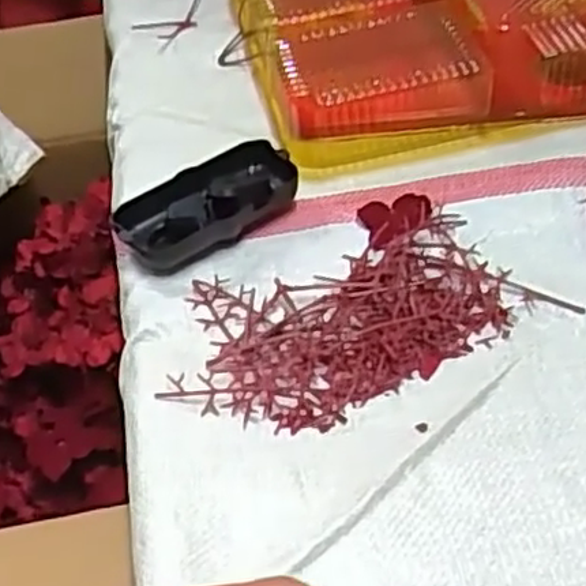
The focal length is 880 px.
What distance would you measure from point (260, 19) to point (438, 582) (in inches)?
16.50

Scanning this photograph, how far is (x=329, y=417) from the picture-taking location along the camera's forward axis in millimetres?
426

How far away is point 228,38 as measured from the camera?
2.177ft

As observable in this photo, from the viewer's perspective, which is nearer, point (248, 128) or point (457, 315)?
point (457, 315)

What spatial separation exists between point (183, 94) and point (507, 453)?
35.3 cm

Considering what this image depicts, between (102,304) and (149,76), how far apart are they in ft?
0.80

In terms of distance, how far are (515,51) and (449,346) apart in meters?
0.22

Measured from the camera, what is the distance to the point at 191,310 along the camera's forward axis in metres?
0.47

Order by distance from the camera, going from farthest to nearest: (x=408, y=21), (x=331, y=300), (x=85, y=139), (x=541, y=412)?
(x=85, y=139) > (x=408, y=21) > (x=331, y=300) > (x=541, y=412)

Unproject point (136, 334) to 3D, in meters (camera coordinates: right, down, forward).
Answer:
(-0.083, 0.022, 0.465)

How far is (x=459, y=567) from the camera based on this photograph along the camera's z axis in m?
0.37

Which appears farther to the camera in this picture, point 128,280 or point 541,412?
point 128,280

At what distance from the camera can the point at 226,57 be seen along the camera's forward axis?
65.2 centimetres

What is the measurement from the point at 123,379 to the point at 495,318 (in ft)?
0.65

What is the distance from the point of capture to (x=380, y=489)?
0.39m

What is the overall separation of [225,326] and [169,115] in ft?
0.66

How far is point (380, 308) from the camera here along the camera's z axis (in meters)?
0.46

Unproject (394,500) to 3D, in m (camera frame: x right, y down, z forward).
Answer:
(0.045, 0.091, 0.389)

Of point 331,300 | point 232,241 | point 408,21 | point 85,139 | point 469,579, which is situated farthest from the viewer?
point 85,139

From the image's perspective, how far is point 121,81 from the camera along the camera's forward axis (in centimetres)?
64.5

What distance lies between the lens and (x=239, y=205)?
49.5 cm

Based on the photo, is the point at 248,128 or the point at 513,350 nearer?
the point at 513,350

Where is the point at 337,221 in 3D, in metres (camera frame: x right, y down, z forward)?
(0.026, -0.043, 0.520)
